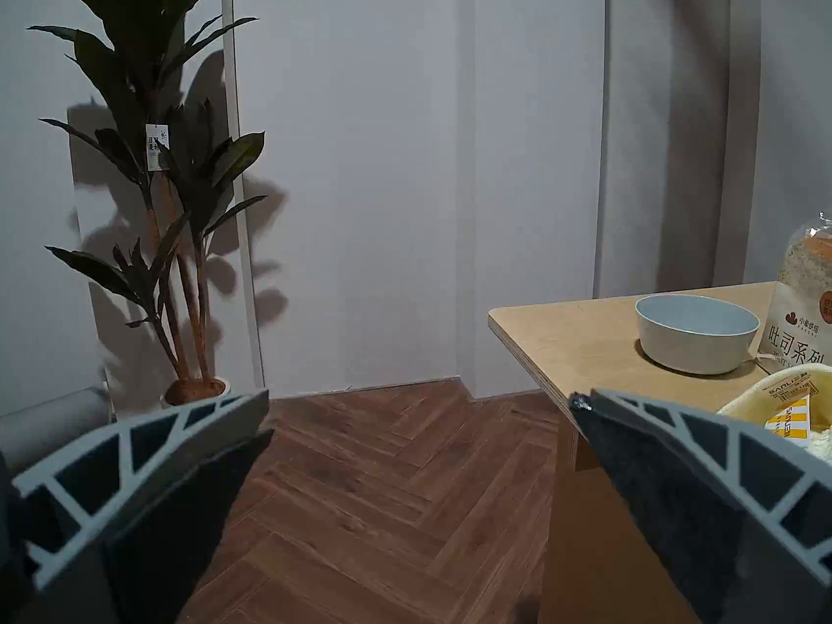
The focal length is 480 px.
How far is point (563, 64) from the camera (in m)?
1.64
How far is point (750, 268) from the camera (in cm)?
205.6
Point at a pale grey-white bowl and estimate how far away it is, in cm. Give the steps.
Position in the image: (675, 344)
Edges: (638, 325), (750, 342)
Span in pixels = √((750 − 638)² + (342 − 325)²) = 113 px
Physical span ≈ 10.2 cm
Depth = focal length × physical span ÷ span in pixels = 480 × 10.2 ÷ 113 = 43.3 cm
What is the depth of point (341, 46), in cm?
162.7
